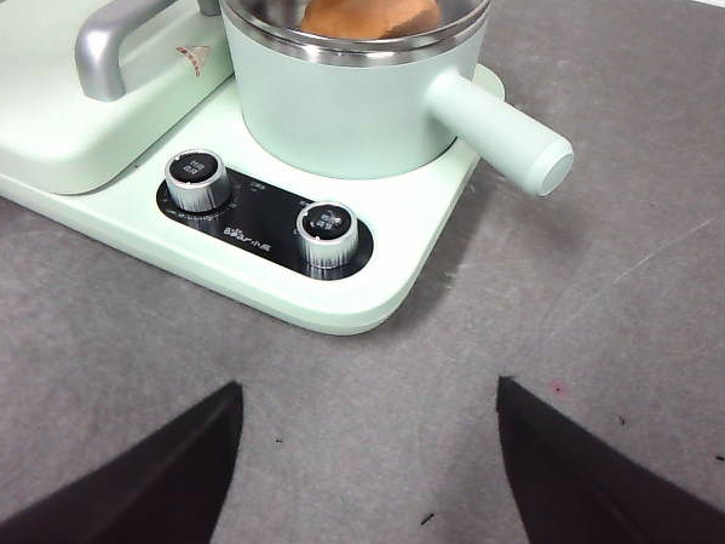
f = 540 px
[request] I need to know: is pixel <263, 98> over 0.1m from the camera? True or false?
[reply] True.
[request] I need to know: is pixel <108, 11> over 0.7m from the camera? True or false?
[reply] False.
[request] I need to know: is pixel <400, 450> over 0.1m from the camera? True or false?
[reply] True.
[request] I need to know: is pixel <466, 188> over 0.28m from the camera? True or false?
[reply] True.
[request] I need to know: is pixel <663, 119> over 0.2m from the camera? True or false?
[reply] True.
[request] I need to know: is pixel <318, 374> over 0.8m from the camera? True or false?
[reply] False.
